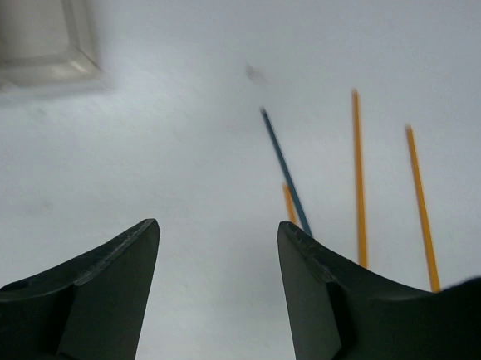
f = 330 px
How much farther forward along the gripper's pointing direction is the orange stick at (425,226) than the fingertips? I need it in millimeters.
96 mm

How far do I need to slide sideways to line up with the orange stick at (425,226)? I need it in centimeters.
Right: 20.1 cm

